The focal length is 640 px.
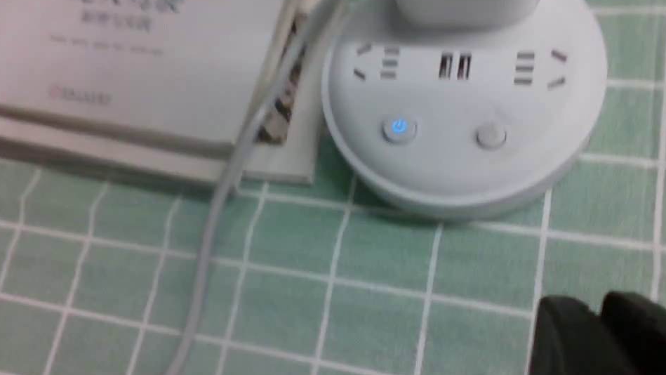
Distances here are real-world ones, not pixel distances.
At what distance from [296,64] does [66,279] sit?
17.1 cm

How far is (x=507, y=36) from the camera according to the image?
29.8cm

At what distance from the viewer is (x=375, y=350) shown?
0.301 meters

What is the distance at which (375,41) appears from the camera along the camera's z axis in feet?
1.034

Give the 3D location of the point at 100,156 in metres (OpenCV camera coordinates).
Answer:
(-0.124, -0.016, 0.345)

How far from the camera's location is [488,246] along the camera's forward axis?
11.91 inches

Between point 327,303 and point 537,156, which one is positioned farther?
point 327,303

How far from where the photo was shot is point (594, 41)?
290 mm

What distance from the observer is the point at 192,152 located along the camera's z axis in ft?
1.075

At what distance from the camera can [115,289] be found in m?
0.345

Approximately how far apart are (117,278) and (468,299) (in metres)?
0.185

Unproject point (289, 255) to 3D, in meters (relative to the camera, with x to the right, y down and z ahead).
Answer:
(-0.022, 0.035, 0.324)

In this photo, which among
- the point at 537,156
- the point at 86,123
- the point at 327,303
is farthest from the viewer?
the point at 86,123

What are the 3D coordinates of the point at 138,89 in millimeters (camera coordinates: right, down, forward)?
(-101, -51, 334)

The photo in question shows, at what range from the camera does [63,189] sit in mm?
373

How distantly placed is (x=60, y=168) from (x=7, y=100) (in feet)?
0.155

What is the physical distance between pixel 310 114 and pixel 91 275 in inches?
5.78

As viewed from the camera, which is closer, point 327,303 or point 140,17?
point 327,303

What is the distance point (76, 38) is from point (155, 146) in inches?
3.12

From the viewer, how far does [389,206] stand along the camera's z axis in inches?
12.62

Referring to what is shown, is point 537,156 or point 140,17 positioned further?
point 140,17

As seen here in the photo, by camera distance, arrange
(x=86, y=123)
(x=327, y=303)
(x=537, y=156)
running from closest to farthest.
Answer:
(x=537, y=156) → (x=327, y=303) → (x=86, y=123)

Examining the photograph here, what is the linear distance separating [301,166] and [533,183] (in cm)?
11.9
